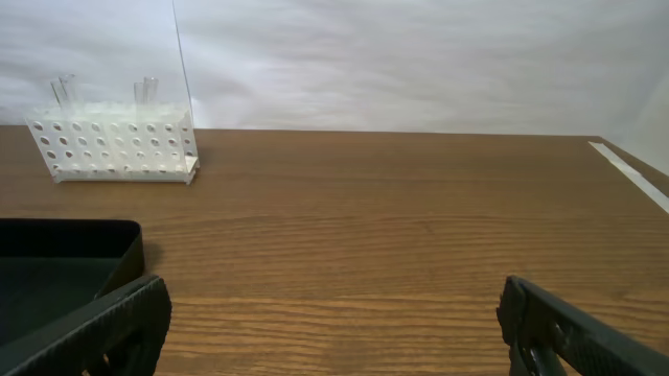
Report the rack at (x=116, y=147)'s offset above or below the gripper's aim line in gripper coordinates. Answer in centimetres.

Down 8.2 cm.

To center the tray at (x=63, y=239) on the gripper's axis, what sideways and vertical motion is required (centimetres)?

Left 25.7 cm / down 11.8 cm.

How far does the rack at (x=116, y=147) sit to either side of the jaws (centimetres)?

Left 28.1 cm.

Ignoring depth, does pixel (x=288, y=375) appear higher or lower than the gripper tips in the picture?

Lower.

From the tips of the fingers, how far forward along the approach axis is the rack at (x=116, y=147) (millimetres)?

About 328 mm.

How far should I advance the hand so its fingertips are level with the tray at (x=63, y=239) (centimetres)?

About 18.2 cm.

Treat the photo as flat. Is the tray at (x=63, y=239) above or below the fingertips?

Above.

